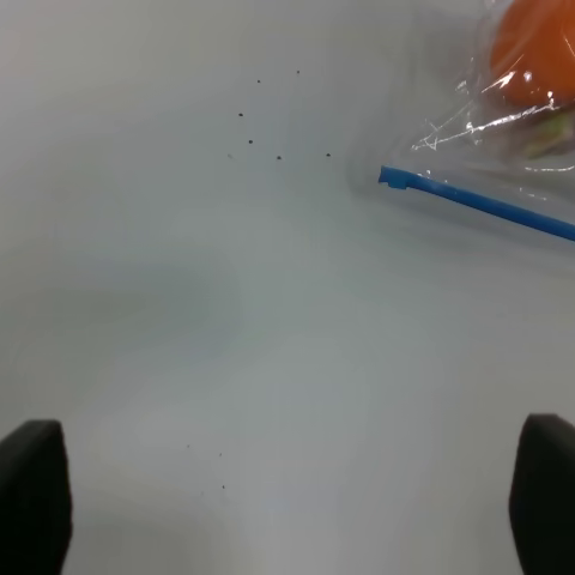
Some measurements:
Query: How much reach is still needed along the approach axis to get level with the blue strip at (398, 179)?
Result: Around 40.8 cm forward.
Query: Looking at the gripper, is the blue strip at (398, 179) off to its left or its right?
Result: Confirmed: right.
